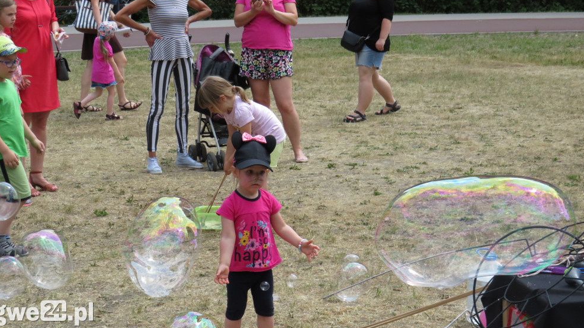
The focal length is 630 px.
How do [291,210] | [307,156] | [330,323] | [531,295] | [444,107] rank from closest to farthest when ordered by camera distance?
[531,295]
[330,323]
[291,210]
[307,156]
[444,107]

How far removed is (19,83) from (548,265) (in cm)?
394

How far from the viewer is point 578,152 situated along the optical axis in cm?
603

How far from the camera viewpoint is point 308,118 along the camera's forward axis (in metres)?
8.05

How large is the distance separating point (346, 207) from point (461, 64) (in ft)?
25.2

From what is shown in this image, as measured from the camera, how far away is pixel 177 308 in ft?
11.1

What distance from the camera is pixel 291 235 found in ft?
9.51

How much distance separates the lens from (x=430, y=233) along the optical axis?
276cm

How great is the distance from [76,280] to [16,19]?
2.31m

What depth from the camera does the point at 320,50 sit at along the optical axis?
14081 millimetres

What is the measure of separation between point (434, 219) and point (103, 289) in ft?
6.41

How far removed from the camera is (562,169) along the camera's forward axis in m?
5.52

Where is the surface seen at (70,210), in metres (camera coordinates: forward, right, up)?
(4.86, -1.71, -0.36)

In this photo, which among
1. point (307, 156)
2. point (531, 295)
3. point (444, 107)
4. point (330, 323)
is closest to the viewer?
point (531, 295)

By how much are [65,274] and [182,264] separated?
2.46 ft

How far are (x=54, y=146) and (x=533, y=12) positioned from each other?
20.2 meters

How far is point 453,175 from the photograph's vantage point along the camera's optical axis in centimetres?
543

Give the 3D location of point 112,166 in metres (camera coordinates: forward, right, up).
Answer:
(6.12, -1.75, -0.02)

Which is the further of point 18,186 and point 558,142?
point 558,142

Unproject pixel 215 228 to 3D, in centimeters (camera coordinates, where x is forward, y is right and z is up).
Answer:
(442, -54, -45)

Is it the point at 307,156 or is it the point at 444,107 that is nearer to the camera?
the point at 307,156

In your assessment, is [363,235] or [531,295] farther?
[363,235]

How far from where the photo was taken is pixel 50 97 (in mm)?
5085
